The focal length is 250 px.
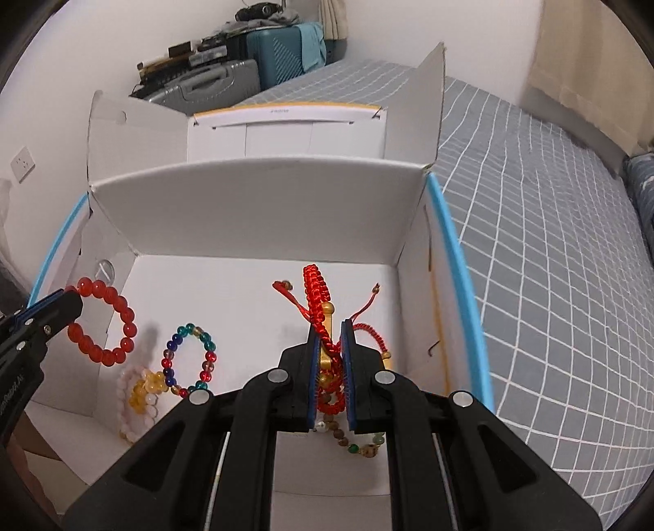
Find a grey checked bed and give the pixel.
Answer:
(552, 204)

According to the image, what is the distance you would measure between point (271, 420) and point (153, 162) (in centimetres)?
37.7

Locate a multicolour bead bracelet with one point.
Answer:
[190, 358]

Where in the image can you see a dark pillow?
(642,184)

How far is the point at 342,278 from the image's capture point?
247 mm

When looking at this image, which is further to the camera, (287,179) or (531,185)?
(531,185)

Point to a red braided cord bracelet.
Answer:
(317, 302)

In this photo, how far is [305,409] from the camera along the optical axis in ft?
0.211

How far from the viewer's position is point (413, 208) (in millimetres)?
192

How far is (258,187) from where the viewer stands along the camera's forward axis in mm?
183

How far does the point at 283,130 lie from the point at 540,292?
444 millimetres

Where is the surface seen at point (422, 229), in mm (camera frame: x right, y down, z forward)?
(64, -26, 173)

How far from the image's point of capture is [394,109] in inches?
11.53

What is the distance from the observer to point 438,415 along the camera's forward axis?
6.2 centimetres

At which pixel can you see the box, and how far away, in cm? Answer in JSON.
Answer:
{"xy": [262, 200], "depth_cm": 19.4}

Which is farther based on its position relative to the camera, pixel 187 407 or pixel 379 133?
pixel 379 133

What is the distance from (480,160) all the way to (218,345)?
580mm

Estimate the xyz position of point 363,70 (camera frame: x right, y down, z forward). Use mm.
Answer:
(120, -796, 790)

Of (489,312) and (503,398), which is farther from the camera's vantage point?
(489,312)

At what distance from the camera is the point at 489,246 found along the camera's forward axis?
0.944ft

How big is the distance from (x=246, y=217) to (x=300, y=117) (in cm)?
23.9

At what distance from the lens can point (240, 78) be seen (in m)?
0.638
